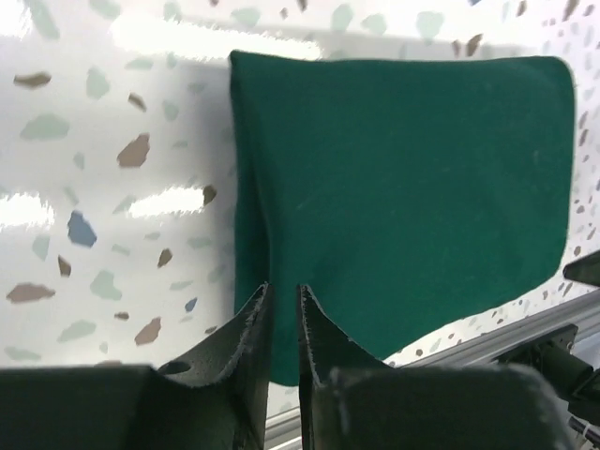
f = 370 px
Q: Going by depth from the camera, is the spot at pixel x=99, y=252 the nearer one relative to the spot at pixel x=517, y=213?
A: yes
Q: Range to the spot at pixel x=352, y=247 in mm? A rough figure will do.
A: about 208 millimetres
Q: Estimate depth: the spot at pixel x=560, y=309. Measure in mm. A rough figure will do.
A: about 568 millimetres
Q: What's the distance to the spot at pixel x=556, y=113 from the camera position in mm? A rough figure will do.
A: about 286 millimetres
Q: Which is farther from the spot the photo was taken from, the spot at pixel x=322, y=339 or the spot at pixel x=315, y=247?
A: the spot at pixel x=315, y=247
